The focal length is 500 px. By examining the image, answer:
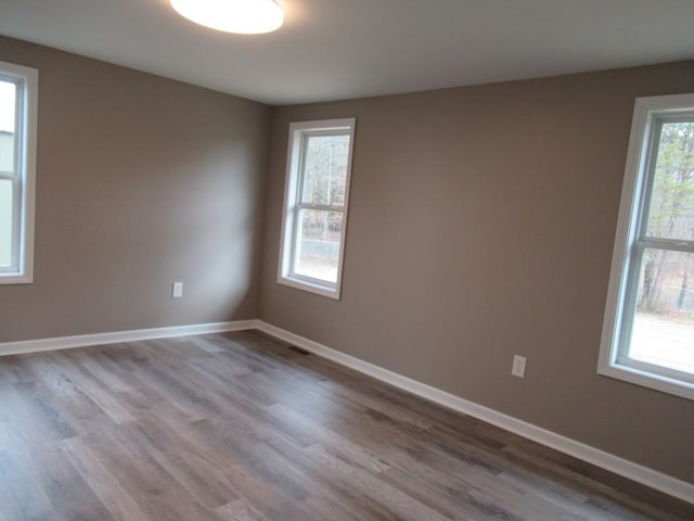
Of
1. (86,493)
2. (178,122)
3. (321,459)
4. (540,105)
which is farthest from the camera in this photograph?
(178,122)

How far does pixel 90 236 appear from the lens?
12.4ft

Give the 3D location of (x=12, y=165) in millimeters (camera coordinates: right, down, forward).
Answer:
(-2339, -663, 3482)

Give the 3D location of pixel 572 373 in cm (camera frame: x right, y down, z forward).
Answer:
(129, 65, 286)

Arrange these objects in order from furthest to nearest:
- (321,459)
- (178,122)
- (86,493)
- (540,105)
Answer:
(178,122) → (540,105) → (321,459) → (86,493)

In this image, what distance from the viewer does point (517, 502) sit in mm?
2322

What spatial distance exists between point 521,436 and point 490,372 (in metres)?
0.42

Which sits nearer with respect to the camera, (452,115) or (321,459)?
(321,459)

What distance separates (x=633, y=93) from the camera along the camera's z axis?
8.60ft

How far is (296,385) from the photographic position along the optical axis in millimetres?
3508

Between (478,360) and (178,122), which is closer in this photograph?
(478,360)

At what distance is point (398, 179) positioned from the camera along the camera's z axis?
3.73 metres

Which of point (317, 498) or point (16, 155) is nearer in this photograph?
point (317, 498)

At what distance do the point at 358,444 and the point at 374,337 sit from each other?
1262 millimetres

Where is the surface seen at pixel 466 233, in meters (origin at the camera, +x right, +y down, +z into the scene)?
(0.80, -0.18, 3.33)

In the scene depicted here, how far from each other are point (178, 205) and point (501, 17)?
9.87ft

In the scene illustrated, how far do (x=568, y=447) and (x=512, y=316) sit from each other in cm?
80

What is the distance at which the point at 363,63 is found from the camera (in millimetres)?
3045

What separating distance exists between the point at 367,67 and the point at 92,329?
286cm

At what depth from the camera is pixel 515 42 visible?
97.0 inches

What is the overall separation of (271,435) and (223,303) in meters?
2.19

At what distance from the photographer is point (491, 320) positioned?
3.21 m

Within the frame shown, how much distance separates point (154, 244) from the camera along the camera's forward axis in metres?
4.15
